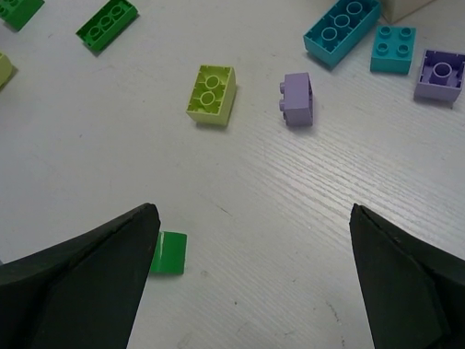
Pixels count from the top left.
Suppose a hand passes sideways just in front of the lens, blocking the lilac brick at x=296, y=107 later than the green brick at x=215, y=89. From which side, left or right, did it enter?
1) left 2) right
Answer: 1)
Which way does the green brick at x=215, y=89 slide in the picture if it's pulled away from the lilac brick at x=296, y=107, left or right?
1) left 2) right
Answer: 1)
